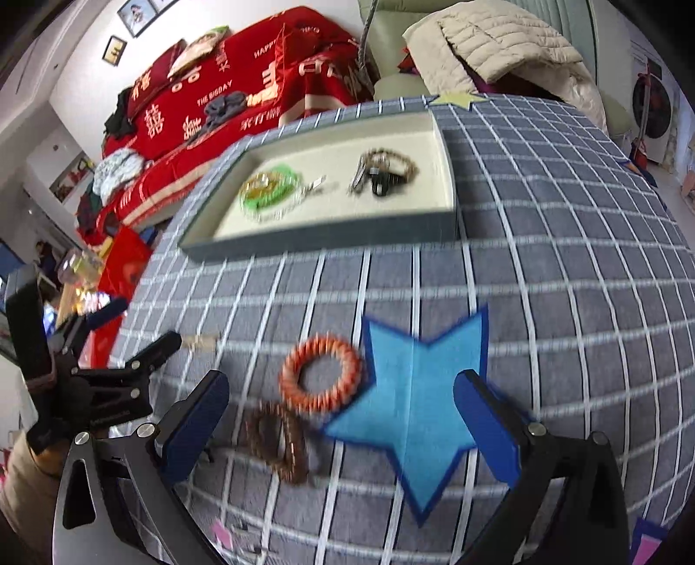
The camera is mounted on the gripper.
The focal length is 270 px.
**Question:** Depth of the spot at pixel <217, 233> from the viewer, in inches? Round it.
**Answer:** Approx. 12 inches

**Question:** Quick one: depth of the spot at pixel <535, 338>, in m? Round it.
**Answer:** Approx. 0.14 meters

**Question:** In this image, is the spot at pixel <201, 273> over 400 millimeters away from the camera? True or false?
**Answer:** False

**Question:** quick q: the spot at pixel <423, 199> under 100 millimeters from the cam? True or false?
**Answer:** False

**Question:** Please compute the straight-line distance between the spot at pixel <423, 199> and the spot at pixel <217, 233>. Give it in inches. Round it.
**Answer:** Approx. 10 inches

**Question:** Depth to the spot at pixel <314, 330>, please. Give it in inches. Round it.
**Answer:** Approx. 8 inches

